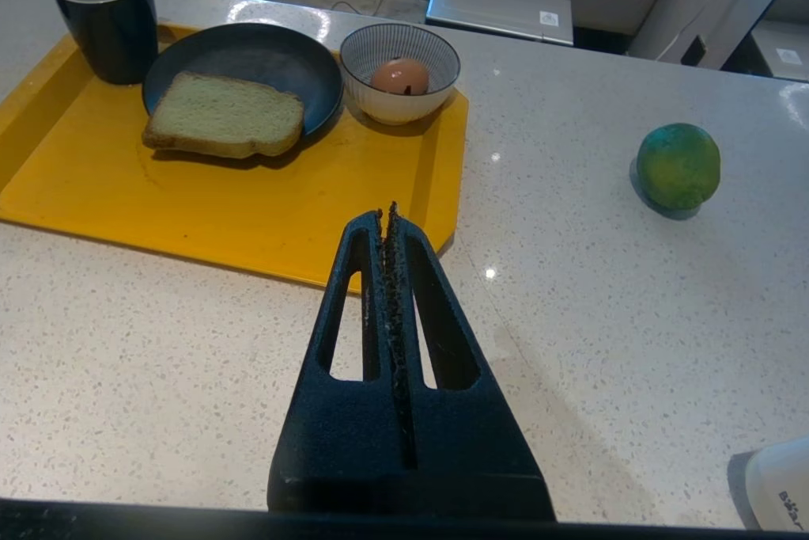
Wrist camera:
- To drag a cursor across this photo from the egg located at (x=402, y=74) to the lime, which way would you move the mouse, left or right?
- Right
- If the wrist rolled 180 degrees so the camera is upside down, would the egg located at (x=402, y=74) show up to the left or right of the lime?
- Right
